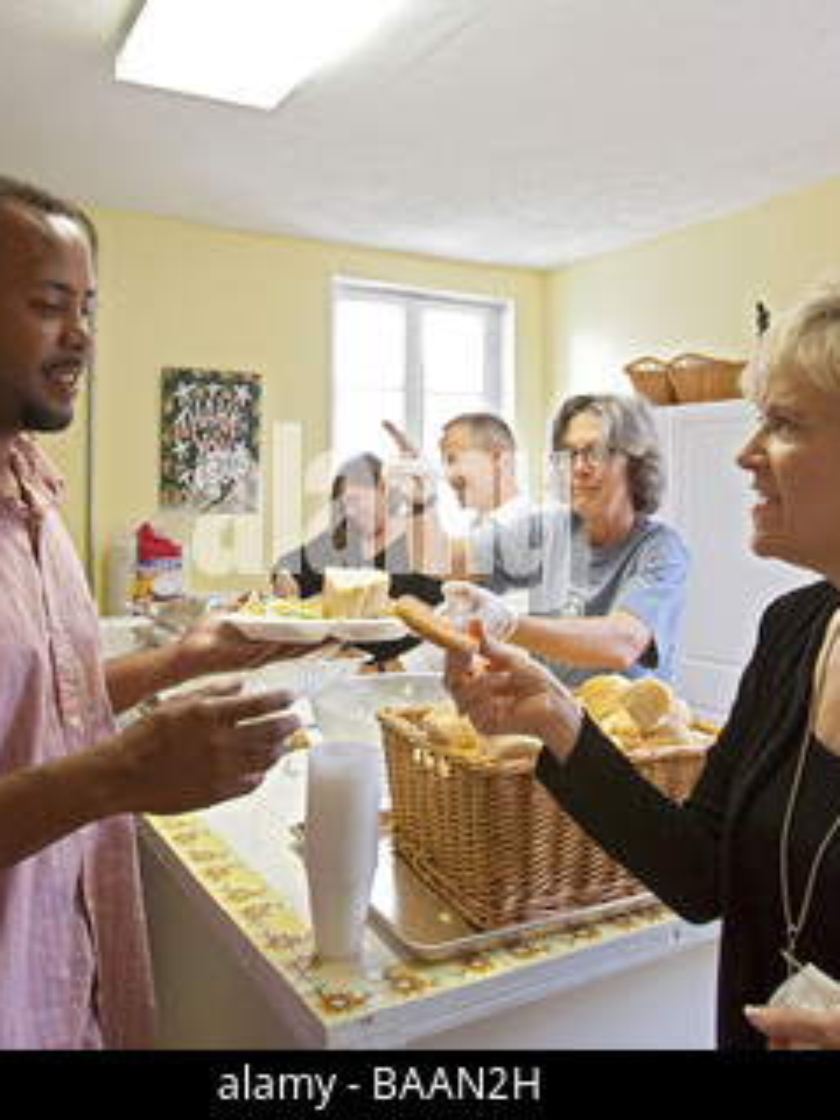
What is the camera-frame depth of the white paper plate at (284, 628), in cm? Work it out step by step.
Edge pixels: (228, 623), (329, 627)
Real span across the line of sight ≈ 14.4 cm
Apparent span = √((329 − 228)² + (627 − 623)²) = 101 px
Focal length ≈ 890 px
Distance = focal length × real span / apparent span = 890 × 14.4 / 101 = 126.9 cm
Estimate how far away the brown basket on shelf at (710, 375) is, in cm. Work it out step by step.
Edge pixels: (667, 373), (745, 365)
Real span across the line of sight ≈ 34.9 cm
Apparent span = √((745 − 667)² + (373 − 365)²) = 78 px
Distance = focal length × real span / apparent span = 890 × 34.9 / 78 = 398.2 cm
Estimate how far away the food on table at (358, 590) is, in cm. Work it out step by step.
Edge pixels: (320, 597), (388, 597)
Real span across the line of sight ≈ 11.5 cm
Apparent span = 388 − 320 = 68 px
Distance = focal length × real span / apparent span = 890 × 11.5 / 68 = 150.5 cm
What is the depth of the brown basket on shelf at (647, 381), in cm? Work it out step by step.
Edge pixels: (642, 356), (656, 406)
Real span across the line of sight ≈ 24.3 cm
Apparent span = √((656 − 642)² + (406 − 356)²) = 52 px
Distance = focal length × real span / apparent span = 890 × 24.3 / 52 = 415.9 cm
